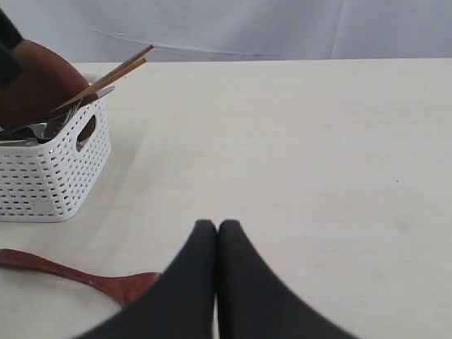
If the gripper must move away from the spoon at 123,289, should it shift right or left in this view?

Right.

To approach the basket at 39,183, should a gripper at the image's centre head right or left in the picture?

Left.

